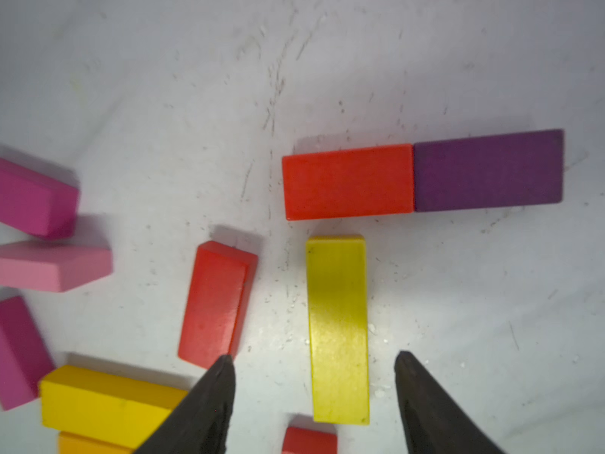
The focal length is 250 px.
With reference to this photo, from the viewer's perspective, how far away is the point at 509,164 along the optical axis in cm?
10.3

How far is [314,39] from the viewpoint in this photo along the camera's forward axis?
12.3 centimetres

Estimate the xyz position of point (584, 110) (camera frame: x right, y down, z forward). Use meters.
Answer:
(0.127, -0.049, 0.108)

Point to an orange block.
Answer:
(88,444)

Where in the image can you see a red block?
(308, 440)

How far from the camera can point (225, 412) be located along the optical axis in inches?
3.47

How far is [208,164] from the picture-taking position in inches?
5.55

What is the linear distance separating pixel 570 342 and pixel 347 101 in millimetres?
158

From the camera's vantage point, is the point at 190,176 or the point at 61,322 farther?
the point at 61,322

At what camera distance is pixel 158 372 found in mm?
164

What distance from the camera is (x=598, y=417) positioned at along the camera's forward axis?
0.124 meters

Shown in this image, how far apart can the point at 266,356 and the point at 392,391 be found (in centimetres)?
7.3

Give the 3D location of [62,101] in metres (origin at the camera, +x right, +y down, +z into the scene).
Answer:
(-0.137, -0.067, 0.151)

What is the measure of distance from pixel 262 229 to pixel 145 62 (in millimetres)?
105

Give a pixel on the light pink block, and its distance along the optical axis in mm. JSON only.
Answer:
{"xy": [33, 265], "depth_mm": 132}

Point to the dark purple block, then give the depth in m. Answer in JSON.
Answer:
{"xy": [487, 170], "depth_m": 0.105}

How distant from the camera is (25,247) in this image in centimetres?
14.8

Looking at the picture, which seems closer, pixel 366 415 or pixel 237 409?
pixel 366 415

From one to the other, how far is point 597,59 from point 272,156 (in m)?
0.152

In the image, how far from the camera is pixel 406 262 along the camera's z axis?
130mm
